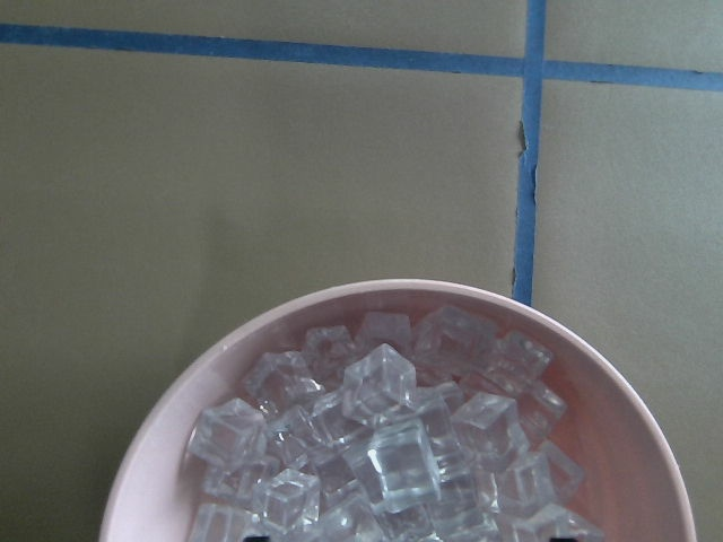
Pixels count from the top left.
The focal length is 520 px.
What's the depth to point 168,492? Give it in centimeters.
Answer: roughly 20.9cm
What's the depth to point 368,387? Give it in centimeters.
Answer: roughly 20.0cm
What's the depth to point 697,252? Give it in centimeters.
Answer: roughly 28.0cm
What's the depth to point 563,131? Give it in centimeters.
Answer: roughly 27.8cm
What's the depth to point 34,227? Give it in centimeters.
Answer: roughly 26.7cm
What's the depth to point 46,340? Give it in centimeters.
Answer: roughly 26.7cm
